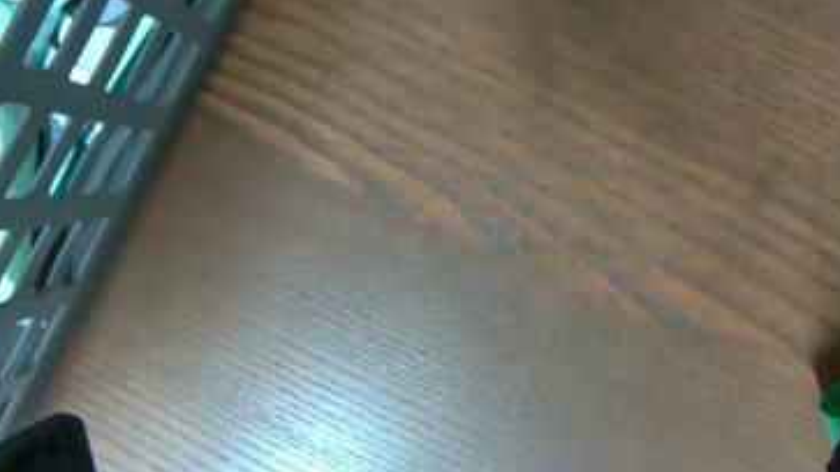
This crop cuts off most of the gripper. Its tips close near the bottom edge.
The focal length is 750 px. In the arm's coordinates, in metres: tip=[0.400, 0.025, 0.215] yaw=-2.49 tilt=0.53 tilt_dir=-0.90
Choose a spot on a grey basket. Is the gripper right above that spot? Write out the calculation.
Grey basket: at (72, 119)
Going straight down, the gripper lands at: (470, 309)
Offset right in the picture: about -0.121 m
Offset up in the picture: about 0.064 m
Picture right, in the arm's axes = (cos(yaw), sin(yaw)) = (cos(-2.49), sin(-2.49)) = (-0.795, -0.606)
Picture up, in the arm's axes = (-sin(yaw), cos(yaw)) = (0.606, -0.795)
Move = offset right * picture right + offset up * picture up = -0.121 * (-0.795, -0.606) + 0.064 * (0.606, -0.795) = (0.135, 0.022) m
New position = tip + move = (0.400, 0.025) + (0.135, 0.022) = (0.535, 0.047) m
Length of the move = sqrt(0.135^2 + 0.022^2) = 0.137 m
Lined up (within 0.02 m)? 0.137 >= 0.02, so no
